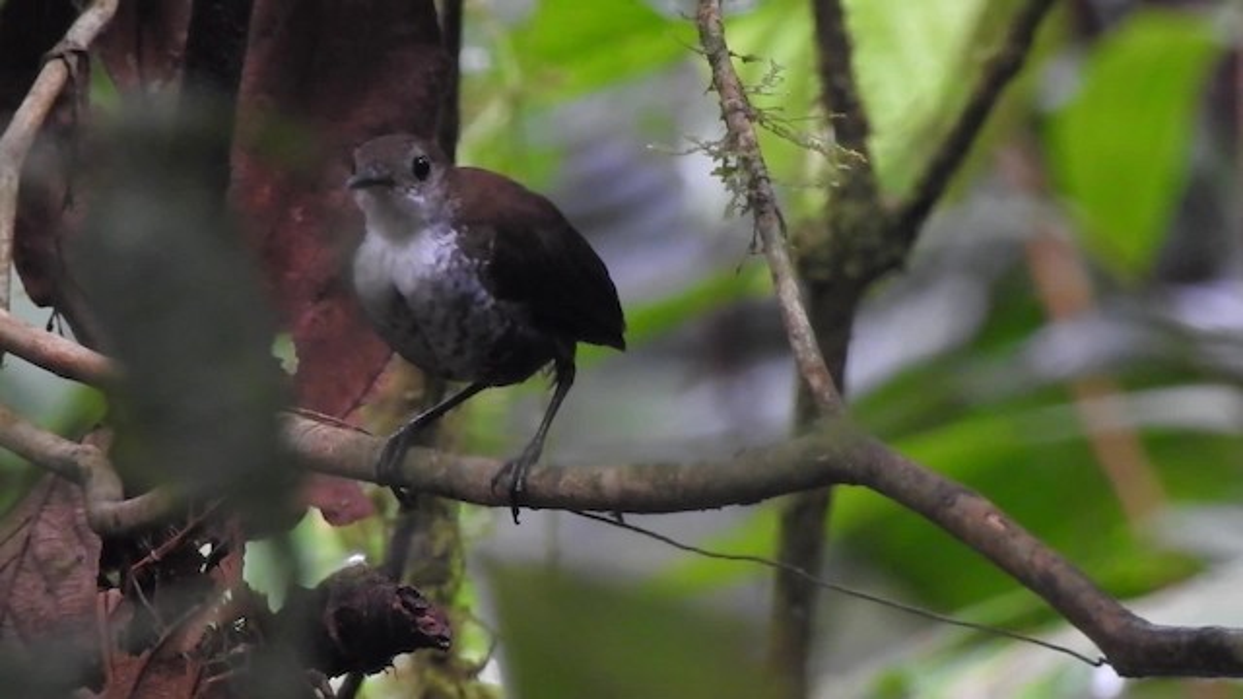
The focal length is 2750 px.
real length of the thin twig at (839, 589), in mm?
Around 122 millimeters long.
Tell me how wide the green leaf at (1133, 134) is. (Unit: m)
Maybe 0.061 meters.
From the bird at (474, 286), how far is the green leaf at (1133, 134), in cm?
The distance is about 51.7 centimeters.
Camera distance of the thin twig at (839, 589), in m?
The camera is 0.609 meters from the thin twig at (839, 589).
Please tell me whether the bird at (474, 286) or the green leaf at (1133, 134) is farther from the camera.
My answer is the green leaf.
